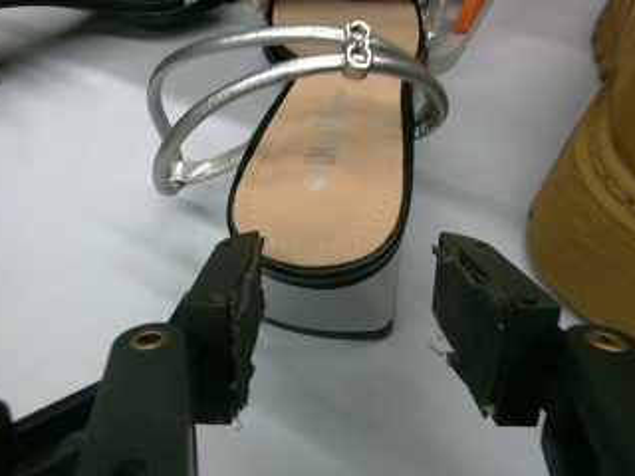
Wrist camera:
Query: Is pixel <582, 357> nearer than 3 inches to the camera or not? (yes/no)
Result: yes
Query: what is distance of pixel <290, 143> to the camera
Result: Approximately 137 millimeters.
